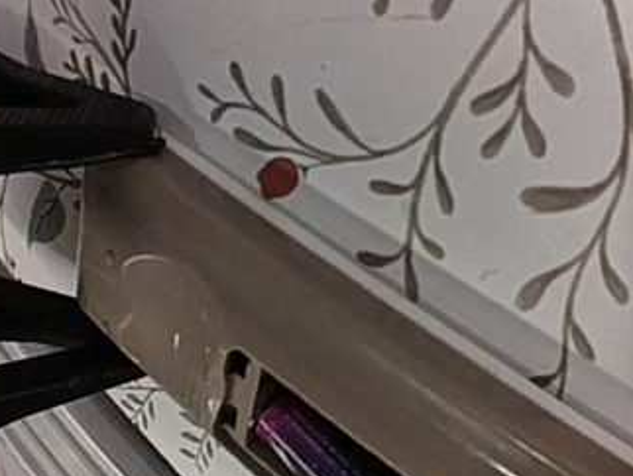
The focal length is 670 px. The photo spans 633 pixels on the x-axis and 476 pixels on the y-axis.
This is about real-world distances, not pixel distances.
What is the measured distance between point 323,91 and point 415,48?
0.019 metres

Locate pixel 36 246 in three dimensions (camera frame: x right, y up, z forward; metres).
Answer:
(-0.085, -0.002, 0.192)

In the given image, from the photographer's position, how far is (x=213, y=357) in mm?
113

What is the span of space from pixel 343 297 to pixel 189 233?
1.21 inches

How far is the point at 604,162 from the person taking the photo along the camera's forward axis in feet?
0.265

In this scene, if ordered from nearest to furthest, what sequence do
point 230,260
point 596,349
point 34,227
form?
point 596,349, point 230,260, point 34,227

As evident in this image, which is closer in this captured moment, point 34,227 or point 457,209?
point 457,209

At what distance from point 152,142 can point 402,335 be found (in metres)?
0.061

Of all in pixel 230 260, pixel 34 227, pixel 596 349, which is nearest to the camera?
pixel 596 349

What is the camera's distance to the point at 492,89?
0.290ft

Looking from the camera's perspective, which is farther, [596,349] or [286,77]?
[286,77]

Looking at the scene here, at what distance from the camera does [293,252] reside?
0.349 ft

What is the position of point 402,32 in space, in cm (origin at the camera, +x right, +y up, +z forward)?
(1.2, 3.0, 9.5)

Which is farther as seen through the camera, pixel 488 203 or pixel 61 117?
pixel 61 117

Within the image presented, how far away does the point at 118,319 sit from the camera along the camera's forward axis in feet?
0.423

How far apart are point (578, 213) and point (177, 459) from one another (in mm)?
132

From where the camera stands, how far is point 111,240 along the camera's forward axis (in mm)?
127

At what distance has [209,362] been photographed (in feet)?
0.373

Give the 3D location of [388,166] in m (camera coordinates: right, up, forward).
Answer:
(0.011, 0.011, 0.103)

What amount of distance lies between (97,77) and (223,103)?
0.044 m

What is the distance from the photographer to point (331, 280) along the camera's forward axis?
0.103 m

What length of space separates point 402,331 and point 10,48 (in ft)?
0.470

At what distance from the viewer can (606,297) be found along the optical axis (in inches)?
3.38
